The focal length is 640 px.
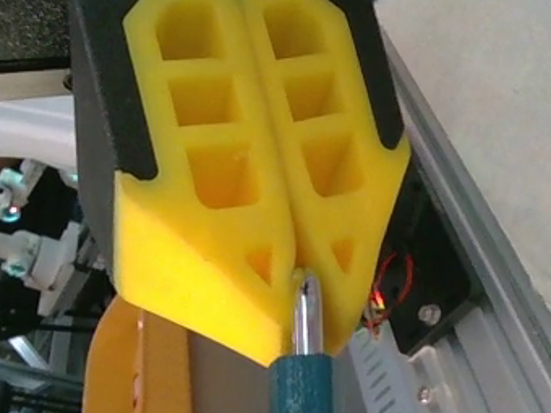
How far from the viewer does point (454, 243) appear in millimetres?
399

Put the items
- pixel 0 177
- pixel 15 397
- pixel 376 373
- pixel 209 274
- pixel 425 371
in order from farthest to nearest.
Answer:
pixel 15 397
pixel 0 177
pixel 376 373
pixel 425 371
pixel 209 274

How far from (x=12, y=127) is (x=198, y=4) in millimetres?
318

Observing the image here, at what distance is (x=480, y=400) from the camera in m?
0.34

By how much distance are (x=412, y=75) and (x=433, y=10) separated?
5.8cm

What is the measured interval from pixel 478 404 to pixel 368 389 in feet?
0.32

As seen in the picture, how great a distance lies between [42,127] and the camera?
38.3cm

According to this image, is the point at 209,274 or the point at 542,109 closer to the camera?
the point at 209,274

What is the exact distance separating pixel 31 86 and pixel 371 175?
0.288ft

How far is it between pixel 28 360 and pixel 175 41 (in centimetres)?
389.4

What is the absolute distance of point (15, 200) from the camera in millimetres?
1218

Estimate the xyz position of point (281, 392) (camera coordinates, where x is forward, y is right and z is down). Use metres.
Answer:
(0.082, 0.001, 0.025)

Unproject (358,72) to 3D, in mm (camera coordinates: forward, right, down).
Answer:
(111, 14, -23)

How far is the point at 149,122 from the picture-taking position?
3.78 inches

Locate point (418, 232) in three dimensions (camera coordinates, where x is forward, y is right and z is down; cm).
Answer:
(43.0, 9.8, 1.8)

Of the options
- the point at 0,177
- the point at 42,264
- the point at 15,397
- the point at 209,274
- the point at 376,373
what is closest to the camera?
the point at 209,274

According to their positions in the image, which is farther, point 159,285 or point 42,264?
point 42,264

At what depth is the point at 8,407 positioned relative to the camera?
2984mm

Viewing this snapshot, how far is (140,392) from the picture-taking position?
60.9cm

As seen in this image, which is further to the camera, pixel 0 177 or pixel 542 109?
pixel 0 177

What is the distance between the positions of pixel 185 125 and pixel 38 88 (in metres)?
0.07

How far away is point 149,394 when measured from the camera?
0.61 m

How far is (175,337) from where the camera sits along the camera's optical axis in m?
0.70
